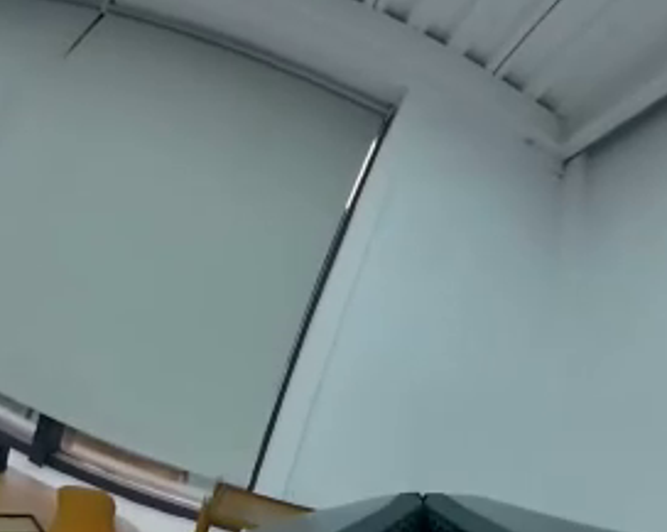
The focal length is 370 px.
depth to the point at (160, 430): 1.35 meters
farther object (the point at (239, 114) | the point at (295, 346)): The point at (239, 114)
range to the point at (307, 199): 1.71 meters
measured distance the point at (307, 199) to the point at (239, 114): 0.55 meters
